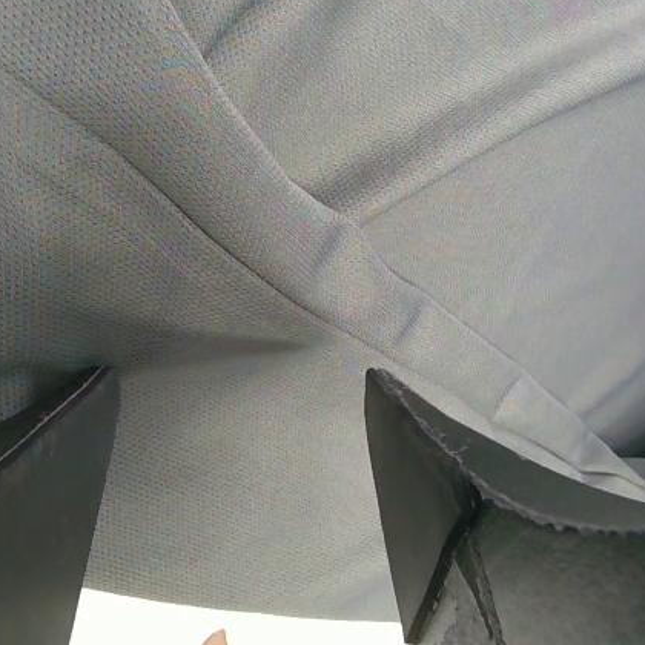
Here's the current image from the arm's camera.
aligned with the grey cloth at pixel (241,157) within 0.66 in? (yes/no)
No.

